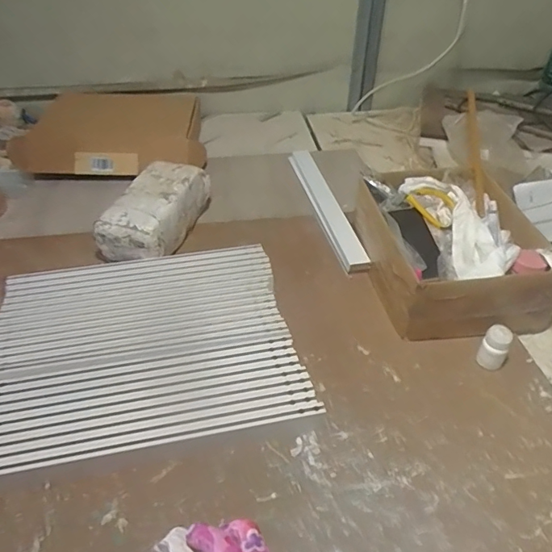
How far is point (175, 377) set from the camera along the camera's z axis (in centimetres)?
67.4

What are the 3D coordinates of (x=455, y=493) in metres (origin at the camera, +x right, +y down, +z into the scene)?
(0.220, 0.266, 0.594)

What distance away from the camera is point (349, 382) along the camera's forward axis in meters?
0.72

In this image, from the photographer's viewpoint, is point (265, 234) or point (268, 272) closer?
point (268, 272)

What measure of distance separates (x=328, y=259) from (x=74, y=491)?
56.9 cm

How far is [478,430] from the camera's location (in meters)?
0.66

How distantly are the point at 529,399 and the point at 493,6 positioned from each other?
3.861 ft

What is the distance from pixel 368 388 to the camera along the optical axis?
2.333 ft

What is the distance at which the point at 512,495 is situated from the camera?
0.59 metres

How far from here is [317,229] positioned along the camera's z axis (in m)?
1.02

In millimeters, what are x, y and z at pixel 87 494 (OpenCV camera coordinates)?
(-228, 264, 587)

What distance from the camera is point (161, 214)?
0.88 meters

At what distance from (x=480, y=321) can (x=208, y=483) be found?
475 millimetres

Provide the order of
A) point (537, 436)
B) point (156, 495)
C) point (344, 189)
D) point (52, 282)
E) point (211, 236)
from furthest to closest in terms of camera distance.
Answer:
point (344, 189) → point (211, 236) → point (52, 282) → point (537, 436) → point (156, 495)

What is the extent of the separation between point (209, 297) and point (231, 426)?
257 millimetres

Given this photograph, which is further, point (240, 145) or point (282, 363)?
point (240, 145)

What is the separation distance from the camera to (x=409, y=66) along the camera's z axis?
4.577 feet

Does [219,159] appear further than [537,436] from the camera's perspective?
Yes

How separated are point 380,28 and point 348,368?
1.03 m

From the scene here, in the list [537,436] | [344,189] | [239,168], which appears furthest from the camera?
[239,168]

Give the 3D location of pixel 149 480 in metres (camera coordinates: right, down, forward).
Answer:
(-0.156, 0.252, 0.599)

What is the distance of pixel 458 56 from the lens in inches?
57.90

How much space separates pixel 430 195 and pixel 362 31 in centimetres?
72.6
